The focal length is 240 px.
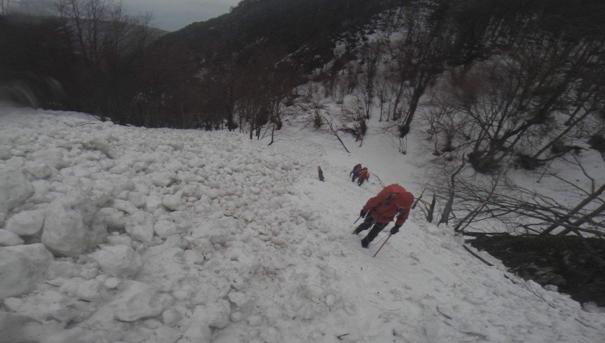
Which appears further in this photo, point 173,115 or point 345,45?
point 345,45

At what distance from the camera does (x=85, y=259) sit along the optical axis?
7.70 feet

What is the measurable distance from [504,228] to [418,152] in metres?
10.6

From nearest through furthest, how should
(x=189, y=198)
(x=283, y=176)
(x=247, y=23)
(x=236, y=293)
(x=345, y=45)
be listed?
(x=236, y=293) → (x=189, y=198) → (x=283, y=176) → (x=345, y=45) → (x=247, y=23)

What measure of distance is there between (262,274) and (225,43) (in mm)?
46133

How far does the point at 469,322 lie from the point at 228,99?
20339mm

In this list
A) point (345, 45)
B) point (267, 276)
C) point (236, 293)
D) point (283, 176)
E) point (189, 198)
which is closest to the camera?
point (236, 293)

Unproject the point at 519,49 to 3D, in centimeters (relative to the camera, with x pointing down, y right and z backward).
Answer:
(-893, 1585, -1753)

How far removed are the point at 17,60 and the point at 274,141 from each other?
1521 centimetres

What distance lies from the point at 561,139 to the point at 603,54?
205 inches

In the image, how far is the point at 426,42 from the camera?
74.8ft

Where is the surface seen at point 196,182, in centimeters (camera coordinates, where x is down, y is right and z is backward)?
(21, -207, -471)

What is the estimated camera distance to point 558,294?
4.20 metres

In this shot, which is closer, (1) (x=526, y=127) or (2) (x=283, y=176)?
(2) (x=283, y=176)

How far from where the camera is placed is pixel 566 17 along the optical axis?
19.8 metres

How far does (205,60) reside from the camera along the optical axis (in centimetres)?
3059

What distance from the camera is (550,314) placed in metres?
3.58

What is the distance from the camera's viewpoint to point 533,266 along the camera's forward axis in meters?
5.05

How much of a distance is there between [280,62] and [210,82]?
10.4 metres

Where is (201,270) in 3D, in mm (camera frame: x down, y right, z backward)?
(1227, -1254, -2986)

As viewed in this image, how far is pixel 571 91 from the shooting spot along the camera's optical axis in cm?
1550

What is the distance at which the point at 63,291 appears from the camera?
2.01 metres

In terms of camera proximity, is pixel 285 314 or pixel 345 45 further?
pixel 345 45
